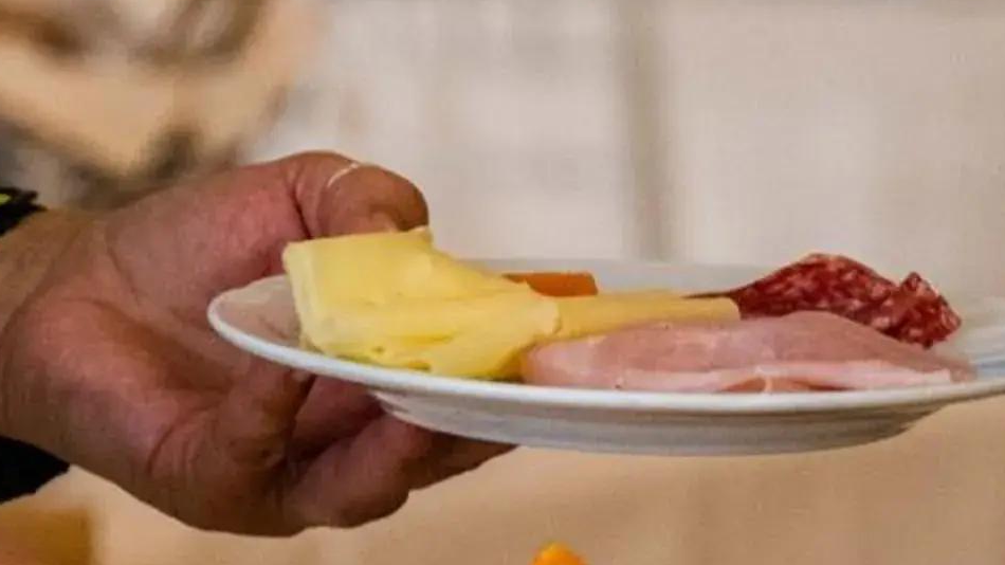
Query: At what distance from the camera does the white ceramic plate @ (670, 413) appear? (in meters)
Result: Around 1.570 m.
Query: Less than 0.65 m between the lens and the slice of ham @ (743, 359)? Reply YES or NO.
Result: NO.
